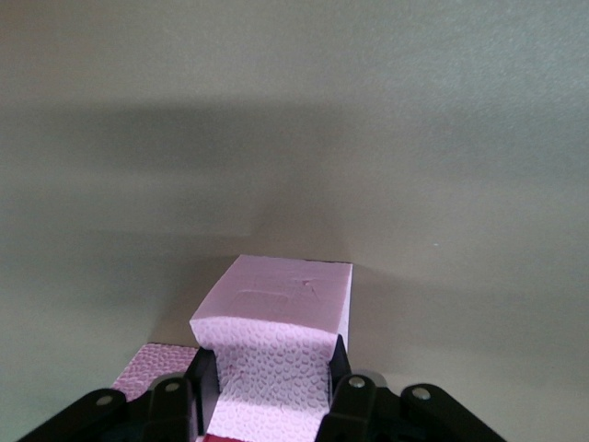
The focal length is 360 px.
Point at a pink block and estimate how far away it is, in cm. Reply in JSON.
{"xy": [272, 317], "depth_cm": 13.3}
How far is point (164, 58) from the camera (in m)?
0.162
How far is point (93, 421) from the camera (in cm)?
9.7
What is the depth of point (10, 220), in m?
0.206
